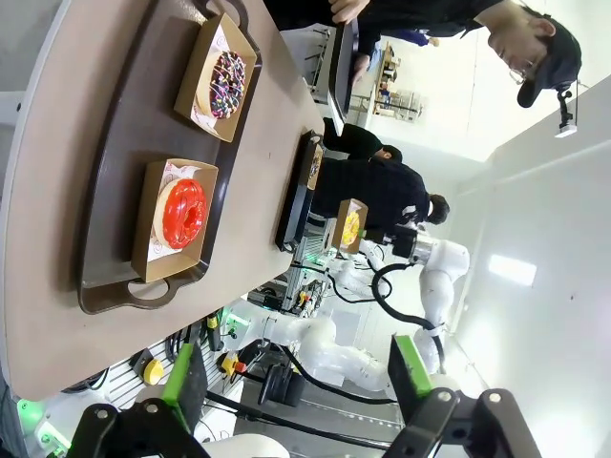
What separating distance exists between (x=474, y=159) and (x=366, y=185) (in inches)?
153.51

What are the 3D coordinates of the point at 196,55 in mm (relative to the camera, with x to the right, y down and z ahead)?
(-129, -212, 361)

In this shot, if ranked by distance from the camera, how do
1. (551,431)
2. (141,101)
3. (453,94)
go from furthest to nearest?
(453,94) > (551,431) > (141,101)

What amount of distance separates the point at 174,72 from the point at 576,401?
244.6cm

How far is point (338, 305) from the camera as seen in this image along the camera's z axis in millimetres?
2964

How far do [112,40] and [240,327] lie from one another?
106.7 cm

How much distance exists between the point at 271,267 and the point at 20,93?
35.98 inches

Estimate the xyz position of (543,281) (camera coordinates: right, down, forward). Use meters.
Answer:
(1.977, 0.400, 2.356)

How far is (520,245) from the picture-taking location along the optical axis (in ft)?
9.755

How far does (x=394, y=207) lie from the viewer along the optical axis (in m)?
1.407

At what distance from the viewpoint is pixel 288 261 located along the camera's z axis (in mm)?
1306

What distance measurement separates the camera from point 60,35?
19.5 cm

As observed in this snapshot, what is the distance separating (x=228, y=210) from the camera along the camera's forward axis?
2.103 feet

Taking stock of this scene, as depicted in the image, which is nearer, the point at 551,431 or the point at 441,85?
the point at 551,431

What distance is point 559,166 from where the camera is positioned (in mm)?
2448

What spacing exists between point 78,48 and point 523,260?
3.511 metres

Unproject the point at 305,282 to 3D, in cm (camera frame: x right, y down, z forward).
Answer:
(0.6, 40.5, 281.2)

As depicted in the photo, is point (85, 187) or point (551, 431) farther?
point (551, 431)

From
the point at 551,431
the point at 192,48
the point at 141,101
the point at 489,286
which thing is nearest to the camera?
the point at 141,101

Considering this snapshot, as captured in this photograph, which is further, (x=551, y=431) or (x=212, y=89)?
(x=551, y=431)

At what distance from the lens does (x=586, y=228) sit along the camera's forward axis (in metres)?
1.890

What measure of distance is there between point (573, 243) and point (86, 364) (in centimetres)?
284.4

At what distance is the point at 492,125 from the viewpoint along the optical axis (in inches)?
169.85
